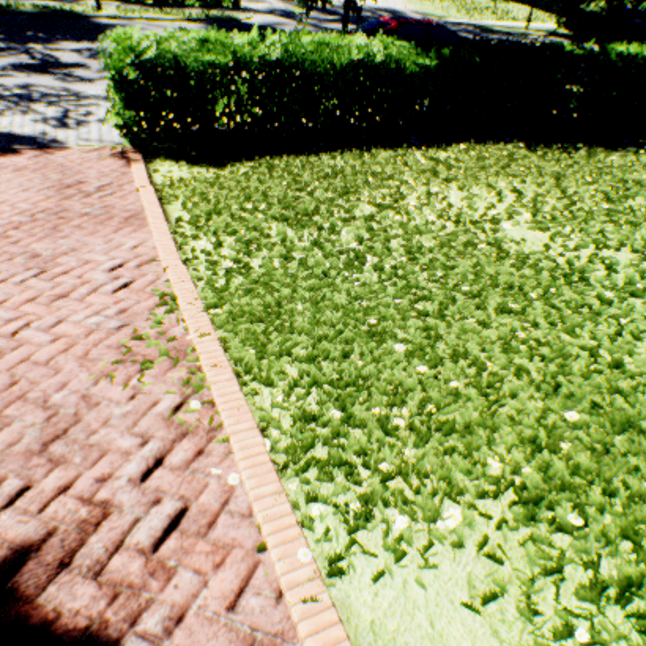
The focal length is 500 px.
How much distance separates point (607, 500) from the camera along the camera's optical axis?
2724 mm

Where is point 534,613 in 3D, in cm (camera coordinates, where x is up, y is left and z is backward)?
(-130, -97, -239)

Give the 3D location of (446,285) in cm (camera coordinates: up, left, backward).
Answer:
(37, -120, -482)

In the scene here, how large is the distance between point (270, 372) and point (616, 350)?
2.70m

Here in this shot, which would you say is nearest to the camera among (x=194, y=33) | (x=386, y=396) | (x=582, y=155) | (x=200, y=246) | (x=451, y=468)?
(x=451, y=468)

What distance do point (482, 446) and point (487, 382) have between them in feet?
2.12

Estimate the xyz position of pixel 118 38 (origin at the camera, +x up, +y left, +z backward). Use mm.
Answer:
(4270, 3042, -7255)

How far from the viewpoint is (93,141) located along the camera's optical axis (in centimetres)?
872

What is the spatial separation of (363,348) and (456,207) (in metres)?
3.60

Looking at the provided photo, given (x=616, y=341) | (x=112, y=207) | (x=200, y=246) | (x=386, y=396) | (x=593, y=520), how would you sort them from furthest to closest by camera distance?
(x=112, y=207) → (x=200, y=246) → (x=616, y=341) → (x=386, y=396) → (x=593, y=520)

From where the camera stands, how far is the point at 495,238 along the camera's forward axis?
5.84 m

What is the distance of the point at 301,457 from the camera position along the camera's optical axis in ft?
10.2

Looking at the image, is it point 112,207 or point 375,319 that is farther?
point 112,207

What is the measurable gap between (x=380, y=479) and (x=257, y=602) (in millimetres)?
886

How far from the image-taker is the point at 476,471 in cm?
298

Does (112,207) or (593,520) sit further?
(112,207)

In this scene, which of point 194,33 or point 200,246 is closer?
point 200,246

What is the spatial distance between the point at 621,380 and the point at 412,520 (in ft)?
6.61

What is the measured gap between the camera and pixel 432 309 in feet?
15.0

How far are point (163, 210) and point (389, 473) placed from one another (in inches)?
195

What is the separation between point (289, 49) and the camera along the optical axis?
8257 millimetres

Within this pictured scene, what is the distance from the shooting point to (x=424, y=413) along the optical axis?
10.9 feet

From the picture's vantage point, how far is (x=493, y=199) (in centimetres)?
706
